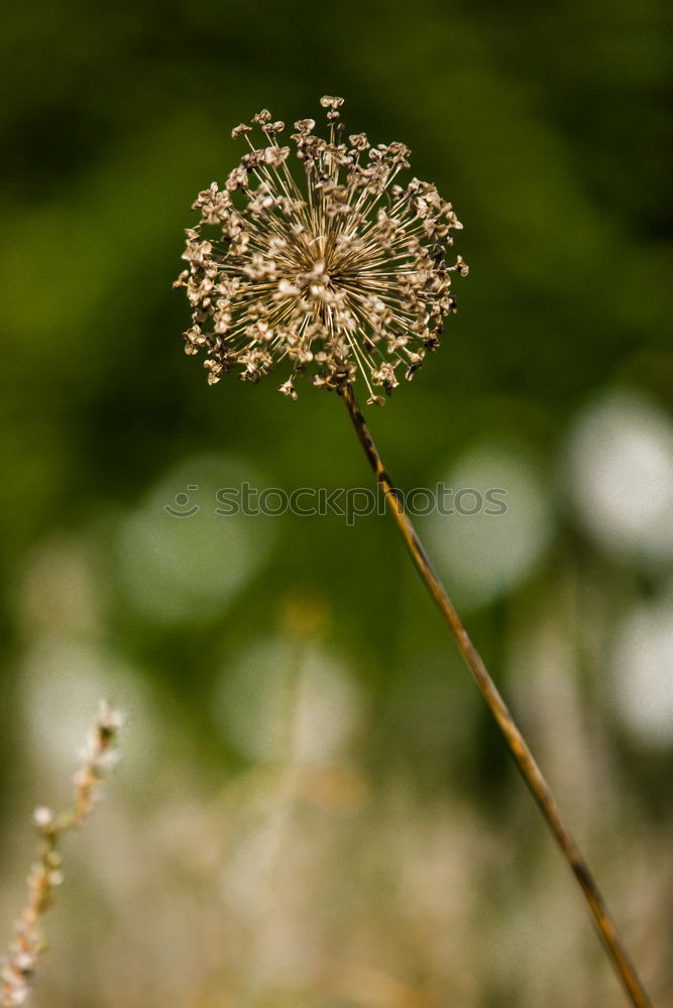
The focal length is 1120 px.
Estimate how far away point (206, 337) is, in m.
0.320
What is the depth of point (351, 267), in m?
0.330
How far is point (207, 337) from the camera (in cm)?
32.1
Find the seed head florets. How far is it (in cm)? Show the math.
Position in the image: (320, 262)
Endpoints: (178, 280), (450, 244)
Apparent size = sqrt((450 - 178)**2 + (280 - 244)**2) = 274 px
Actual size ~ 8.0 cm
Distance = focal length * actual size / apparent size = 1120 * 8.0 / 274 = 32.7 cm
